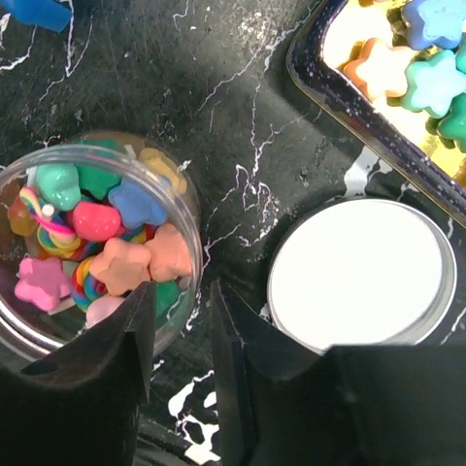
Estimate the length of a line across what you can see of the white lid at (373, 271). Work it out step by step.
Physical size ≈ 8.4 cm
Edge pixels: (269, 281), (455, 264)
Apparent size = √((455 − 269)² + (281 − 264)²) = 187 px
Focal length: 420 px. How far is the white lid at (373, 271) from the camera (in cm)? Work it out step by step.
Depth = focal length × physical size ÷ apparent size = 420 × 8.4 ÷ 187 = 18.9 cm
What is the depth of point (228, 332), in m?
0.095
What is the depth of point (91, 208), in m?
0.155
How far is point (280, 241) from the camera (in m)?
0.199
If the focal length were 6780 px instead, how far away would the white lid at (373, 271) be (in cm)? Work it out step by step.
Depth = focal length × physical size ÷ apparent size = 6780 × 8.4 ÷ 187 = 304.6 cm
